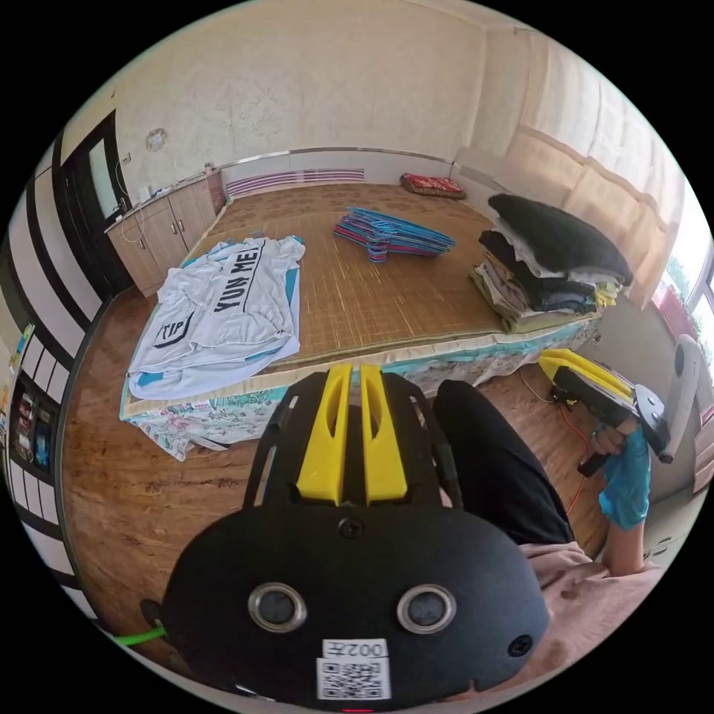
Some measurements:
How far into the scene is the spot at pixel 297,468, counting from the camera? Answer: Roughly 6.6 centimeters.
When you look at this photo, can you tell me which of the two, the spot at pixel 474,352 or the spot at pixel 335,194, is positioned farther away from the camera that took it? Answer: My answer is the spot at pixel 335,194.
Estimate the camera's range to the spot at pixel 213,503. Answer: Roughly 65.7 centimeters from the viewpoint.
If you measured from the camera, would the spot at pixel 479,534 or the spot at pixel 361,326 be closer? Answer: The nearer one is the spot at pixel 479,534.
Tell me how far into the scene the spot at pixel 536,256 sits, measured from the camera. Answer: That's 37.7 centimeters.
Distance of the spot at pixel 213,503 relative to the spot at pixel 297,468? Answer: 103.5 centimeters
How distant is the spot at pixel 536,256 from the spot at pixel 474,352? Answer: approx 31.3 centimeters
